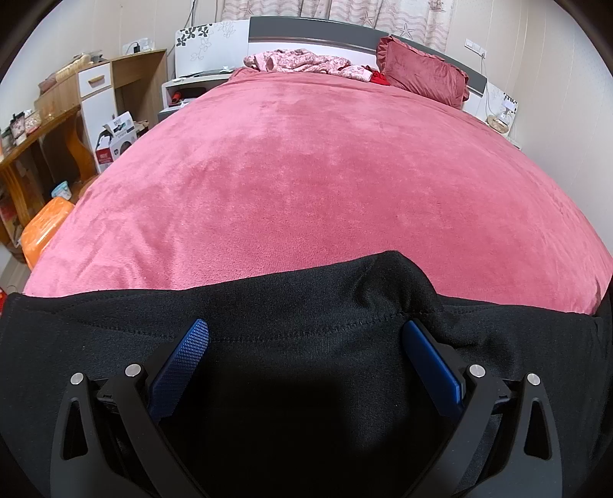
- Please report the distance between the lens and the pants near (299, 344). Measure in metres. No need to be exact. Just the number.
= 0.10
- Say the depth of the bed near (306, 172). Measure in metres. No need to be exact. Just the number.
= 0.21
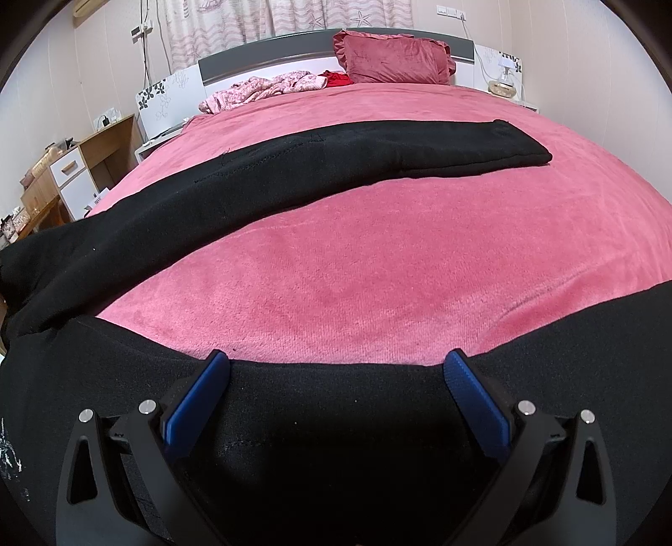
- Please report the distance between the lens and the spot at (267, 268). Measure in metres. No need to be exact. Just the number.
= 0.16
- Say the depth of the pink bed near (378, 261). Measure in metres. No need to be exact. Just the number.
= 0.15
